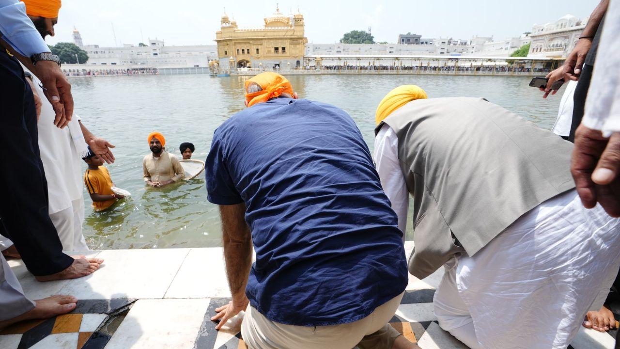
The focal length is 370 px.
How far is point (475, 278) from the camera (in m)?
1.229
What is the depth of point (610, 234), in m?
1.135
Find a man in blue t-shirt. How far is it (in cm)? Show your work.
Position in the image: (304, 225)
Edges: (258, 75), (341, 348)
Span in the image = √((341 - 258)² + (348 - 75)²) = 285 px
Actual span ≈ 85.0 cm
Distance from the camera = focal length × actual span / span in the image = 370 × 85.0 / 285 = 110.4 cm
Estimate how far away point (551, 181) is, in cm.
115.2
